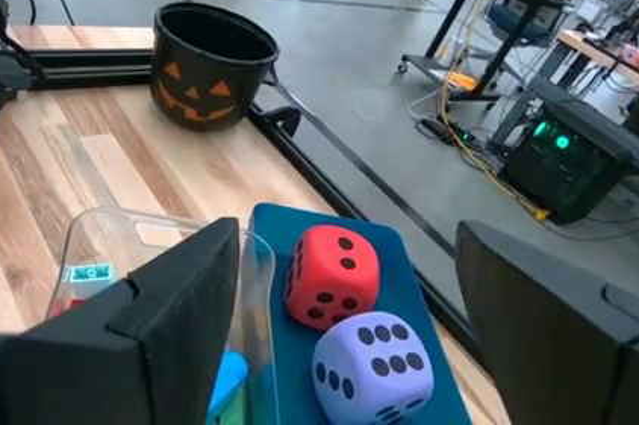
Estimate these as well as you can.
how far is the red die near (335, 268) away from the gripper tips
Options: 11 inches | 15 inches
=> 15 inches
